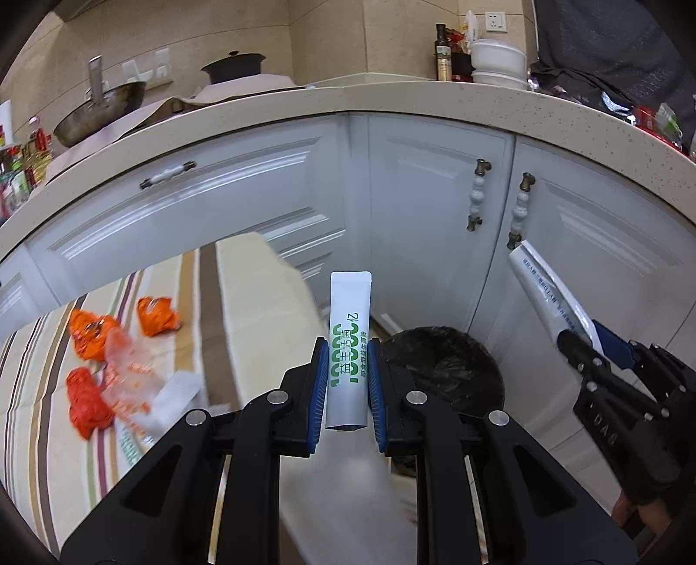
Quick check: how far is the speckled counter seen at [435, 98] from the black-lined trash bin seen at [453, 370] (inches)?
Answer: Somewhere around 20 inches.
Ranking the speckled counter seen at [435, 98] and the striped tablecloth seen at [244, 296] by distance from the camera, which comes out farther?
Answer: the speckled counter
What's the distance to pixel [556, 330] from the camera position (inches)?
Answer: About 6 inches.
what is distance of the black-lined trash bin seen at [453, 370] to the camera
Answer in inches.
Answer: Somewhere near 20 inches.
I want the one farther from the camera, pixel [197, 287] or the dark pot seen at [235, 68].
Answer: The dark pot seen at [235, 68] is farther.
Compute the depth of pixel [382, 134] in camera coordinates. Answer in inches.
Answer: It's roughly 20 inches from the lens.
